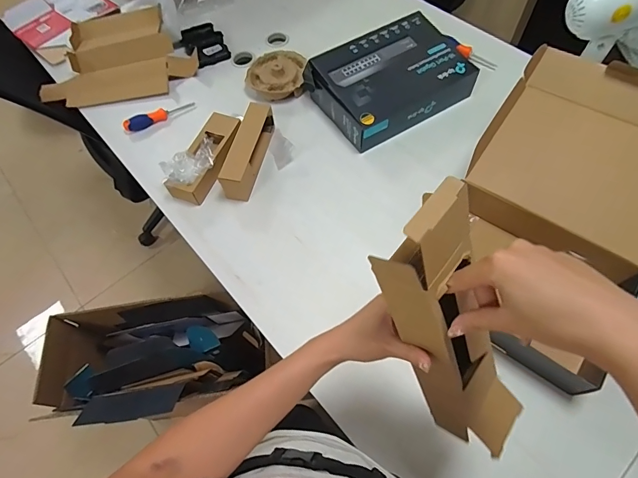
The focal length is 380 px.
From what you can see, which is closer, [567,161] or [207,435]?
[207,435]

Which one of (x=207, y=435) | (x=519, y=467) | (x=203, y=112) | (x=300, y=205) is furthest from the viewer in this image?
(x=203, y=112)

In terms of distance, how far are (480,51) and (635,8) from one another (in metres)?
0.333

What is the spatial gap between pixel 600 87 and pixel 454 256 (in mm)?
652

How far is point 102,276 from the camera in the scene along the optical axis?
168.1 cm

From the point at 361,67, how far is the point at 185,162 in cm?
46.3

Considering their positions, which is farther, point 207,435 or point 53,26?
point 53,26

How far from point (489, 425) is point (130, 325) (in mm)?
920

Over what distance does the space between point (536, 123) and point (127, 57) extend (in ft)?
3.525

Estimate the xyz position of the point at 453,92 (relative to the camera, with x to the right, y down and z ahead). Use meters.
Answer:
(0.327, -0.356, 0.916)

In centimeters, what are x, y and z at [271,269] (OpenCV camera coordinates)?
(-9.9, 6.3, 78.2)

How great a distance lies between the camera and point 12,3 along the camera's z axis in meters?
1.223

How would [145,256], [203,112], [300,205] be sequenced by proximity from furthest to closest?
[145,256], [203,112], [300,205]

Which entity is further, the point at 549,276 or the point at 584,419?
the point at 584,419

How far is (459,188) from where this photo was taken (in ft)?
0.945

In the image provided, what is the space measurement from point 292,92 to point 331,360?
0.786 metres

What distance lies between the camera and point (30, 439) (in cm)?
149.1

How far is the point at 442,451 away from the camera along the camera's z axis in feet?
1.879

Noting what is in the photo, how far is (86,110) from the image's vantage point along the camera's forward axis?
1.035 m

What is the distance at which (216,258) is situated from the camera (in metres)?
0.774

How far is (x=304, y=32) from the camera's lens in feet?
3.785

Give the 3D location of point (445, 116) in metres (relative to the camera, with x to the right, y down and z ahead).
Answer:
(0.312, -0.303, 0.932)

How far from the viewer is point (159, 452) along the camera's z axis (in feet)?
1.131
